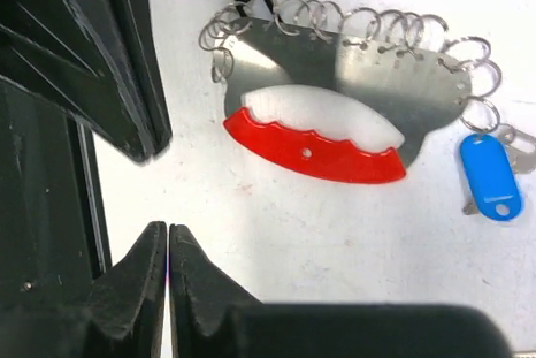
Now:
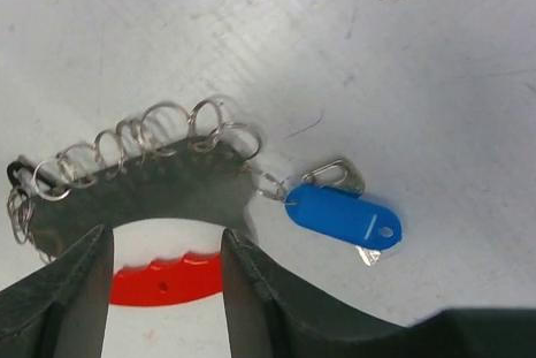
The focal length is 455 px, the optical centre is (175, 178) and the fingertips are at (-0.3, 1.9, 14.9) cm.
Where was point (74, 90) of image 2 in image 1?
out of view
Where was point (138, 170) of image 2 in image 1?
[373, 53]
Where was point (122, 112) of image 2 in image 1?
[399, 3]
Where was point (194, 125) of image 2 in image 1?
[449, 48]
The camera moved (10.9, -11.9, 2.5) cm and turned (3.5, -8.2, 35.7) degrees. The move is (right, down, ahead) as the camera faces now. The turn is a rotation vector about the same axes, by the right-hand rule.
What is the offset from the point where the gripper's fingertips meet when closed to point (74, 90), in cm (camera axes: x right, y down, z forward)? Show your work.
Match in image 1: out of view, so can't triangulate
Estimated depth ≈ 22.9 cm
Right of the camera = (x - centre x) × depth / focal length = (74 - 175) × 22.9 / 455 = -5.1 cm
Down from the camera = (y - centre y) × depth / focal length = (90 - 178) × 22.9 / 455 = -4.4 cm
Offset = (right, down, depth) - fingertips = (-5.1, -4.4, 22.9) - (-0.3, 1.9, 14.9) = (-4.8, -6.3, 8.0) cm
Between the fingers? no
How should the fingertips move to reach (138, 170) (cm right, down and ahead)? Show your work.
Match in image 1: (373, 53)
Lens distortion: small
Corrected for the turn = (373, 53) rotated by (-3.5, 8.2, -35.7) degrees = (336, -40)
Shift in y = -40 - 170 = -210 px
Pixels from centre = -40 - 178 = -218 px
Depth = (focal length × move down - pixels from centre × move ahead) / shift = (455 × (-11.9) - (-218) × 2.5) / (-210) = (-5414.5 - (-545)) / (-210) = -4869.5 / (-210) = 23.2 cm
Right of the camera = (x - centre x) × depth / focal length = (138 - 175) × 23.2 / 455 = -1.9 cm
Down from the camera = (y - centre y) × depth / focal length = (170 - 178) × 23.2 / 455 = -0.4 cm
Offset = (right, down, depth) - fingertips = (-1.9, -0.4, 23.2) - (-0.3, 1.9, 14.9) = (-1.6, -2.3, 8.3) cm
Between the fingers? no
